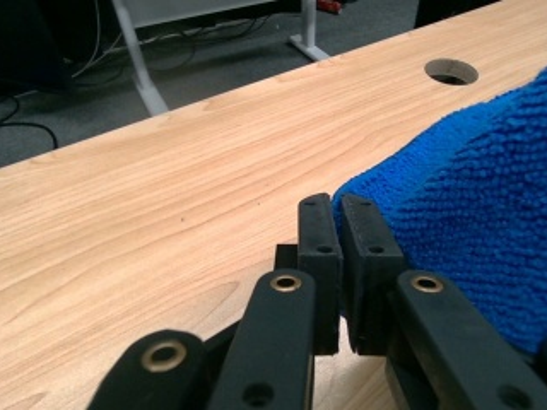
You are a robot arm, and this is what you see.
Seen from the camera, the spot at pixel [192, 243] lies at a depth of 22.4 centimeters.
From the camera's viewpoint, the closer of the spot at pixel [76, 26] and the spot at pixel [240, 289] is the spot at pixel [240, 289].
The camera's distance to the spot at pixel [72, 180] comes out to 26.5 centimeters.
